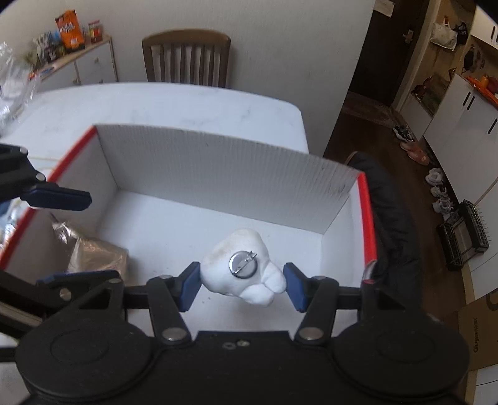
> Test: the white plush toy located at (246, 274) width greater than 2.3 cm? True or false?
true
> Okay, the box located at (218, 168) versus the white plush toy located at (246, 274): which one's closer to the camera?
the white plush toy
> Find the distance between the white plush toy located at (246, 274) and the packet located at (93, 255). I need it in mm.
around 152 mm
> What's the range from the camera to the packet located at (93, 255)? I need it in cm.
around 18.5 cm
